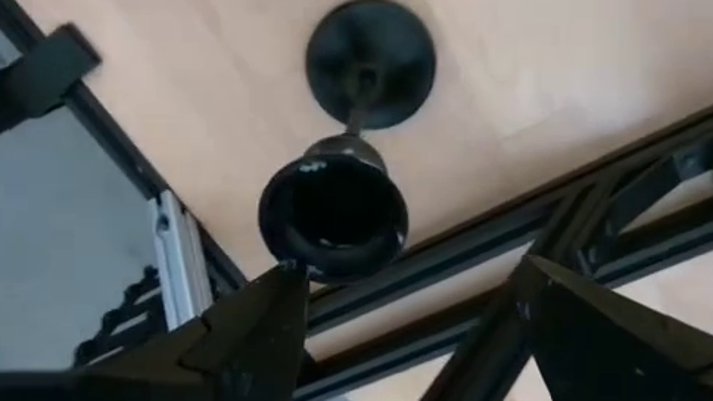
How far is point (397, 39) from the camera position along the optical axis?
0.810 feet

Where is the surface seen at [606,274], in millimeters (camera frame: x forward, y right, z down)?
(291, 155, 46)

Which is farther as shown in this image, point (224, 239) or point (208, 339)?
point (224, 239)

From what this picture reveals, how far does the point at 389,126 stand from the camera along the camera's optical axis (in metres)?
0.268

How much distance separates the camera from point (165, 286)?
305 millimetres

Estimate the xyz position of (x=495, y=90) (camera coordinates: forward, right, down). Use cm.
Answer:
(26.2, 7.8, -6.2)

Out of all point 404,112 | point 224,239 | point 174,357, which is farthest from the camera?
point 224,239

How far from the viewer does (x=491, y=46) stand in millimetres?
251

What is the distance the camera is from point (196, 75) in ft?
0.900

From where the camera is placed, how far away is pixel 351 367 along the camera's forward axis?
1.149 ft

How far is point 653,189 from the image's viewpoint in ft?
0.827

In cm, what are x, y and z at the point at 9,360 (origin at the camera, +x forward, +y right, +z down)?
(156.5, -113.5, 52.2)

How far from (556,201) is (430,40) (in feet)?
0.386

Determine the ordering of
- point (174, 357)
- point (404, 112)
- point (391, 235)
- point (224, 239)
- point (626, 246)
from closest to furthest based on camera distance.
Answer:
point (174, 357) → point (391, 235) → point (404, 112) → point (626, 246) → point (224, 239)

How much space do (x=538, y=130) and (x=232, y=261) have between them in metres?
0.221

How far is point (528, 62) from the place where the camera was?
0.254 meters

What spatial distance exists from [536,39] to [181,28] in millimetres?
194

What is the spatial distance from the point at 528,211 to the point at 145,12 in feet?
0.806

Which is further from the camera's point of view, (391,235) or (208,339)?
(391,235)

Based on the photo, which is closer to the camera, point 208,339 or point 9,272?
point 208,339

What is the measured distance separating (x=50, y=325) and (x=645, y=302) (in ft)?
5.408

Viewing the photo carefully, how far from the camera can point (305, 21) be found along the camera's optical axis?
0.253 m

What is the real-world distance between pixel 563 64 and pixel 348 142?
18.6cm
